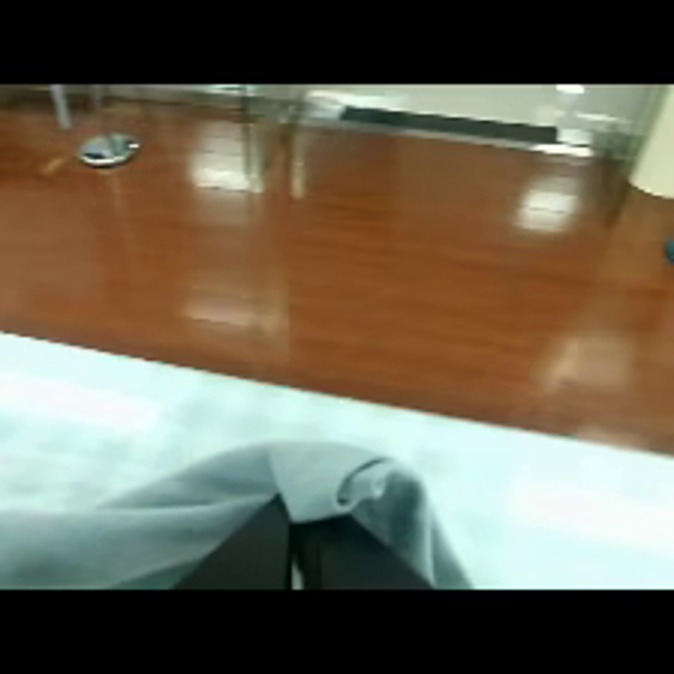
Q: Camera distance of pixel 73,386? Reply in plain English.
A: Maybe 95.9 cm.
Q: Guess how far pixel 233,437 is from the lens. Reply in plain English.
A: Somewhere near 88.8 cm.
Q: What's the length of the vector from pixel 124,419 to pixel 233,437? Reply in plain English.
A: That's roughly 15.0 cm.
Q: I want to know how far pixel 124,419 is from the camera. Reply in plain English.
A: The camera is 91.4 cm from pixel 124,419.
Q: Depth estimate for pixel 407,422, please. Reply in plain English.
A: The camera is 89.6 cm from pixel 407,422.
